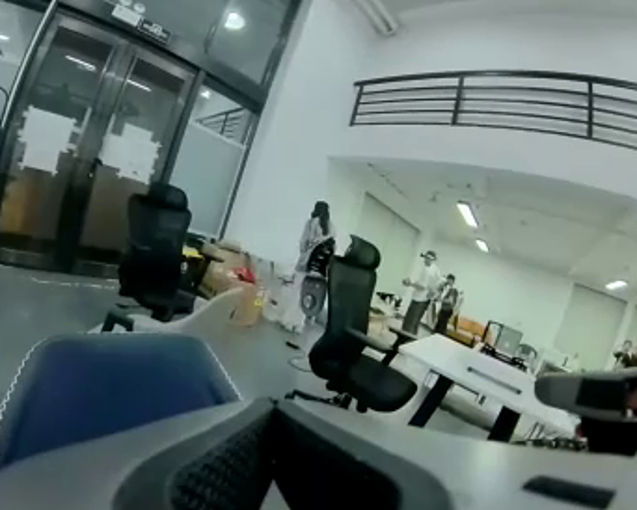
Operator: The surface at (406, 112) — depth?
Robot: About 3.58 m.
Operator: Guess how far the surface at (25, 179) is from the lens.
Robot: About 1.69 m.
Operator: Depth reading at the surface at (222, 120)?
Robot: About 3.12 m.
